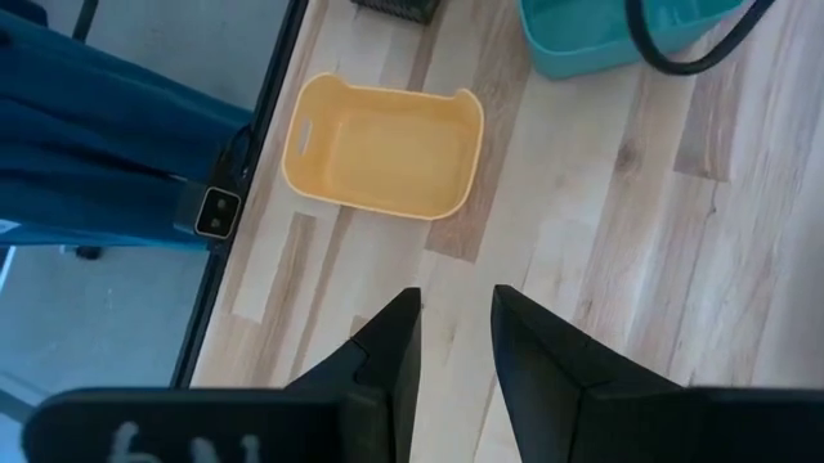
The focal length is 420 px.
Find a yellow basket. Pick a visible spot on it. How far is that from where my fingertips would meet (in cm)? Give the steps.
Where the fingertips would meet: at (458, 305), depth ≈ 10.9 cm
Yellow basket: at (381, 153), depth ≈ 38.7 cm
Ahead = object depth − fingertip depth = 38.7 − 10.9 = 27.8 cm
Right of the fingertips ≈ -4.4 cm
Down from the fingertips ≈ -9.3 cm
Total distance = √(ahead² + right² + down²) = √(27.8² + (-4.4)² + (-9.3)²) = 29.6 cm
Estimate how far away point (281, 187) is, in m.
0.41
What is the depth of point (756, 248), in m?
0.31
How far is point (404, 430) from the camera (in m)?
0.07
